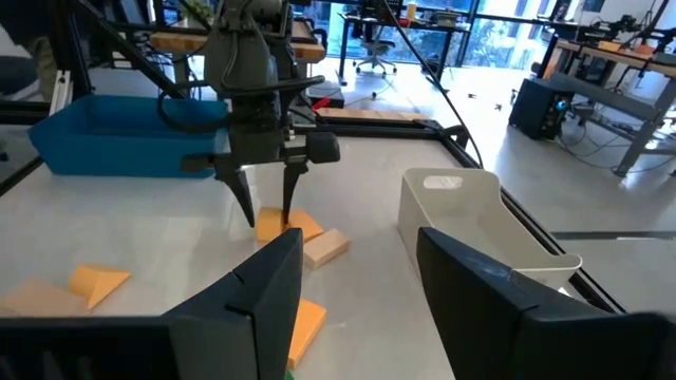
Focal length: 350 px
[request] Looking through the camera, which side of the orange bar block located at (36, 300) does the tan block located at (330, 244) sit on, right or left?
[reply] right
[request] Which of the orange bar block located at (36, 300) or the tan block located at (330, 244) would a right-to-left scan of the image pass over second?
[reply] the orange bar block
